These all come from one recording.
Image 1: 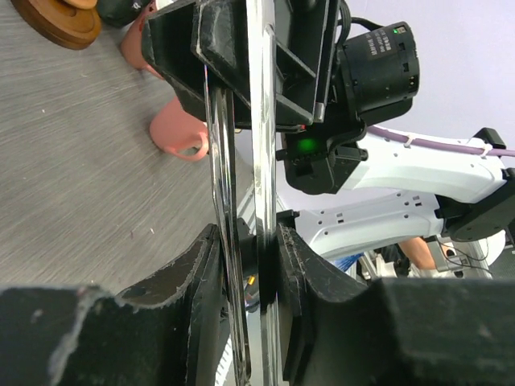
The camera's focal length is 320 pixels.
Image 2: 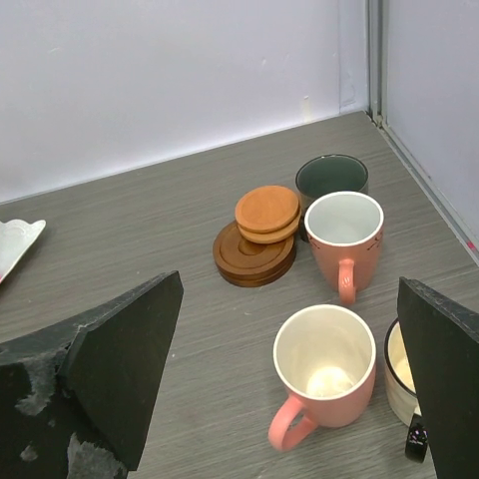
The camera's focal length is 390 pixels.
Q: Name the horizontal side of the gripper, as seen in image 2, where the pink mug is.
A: Right.
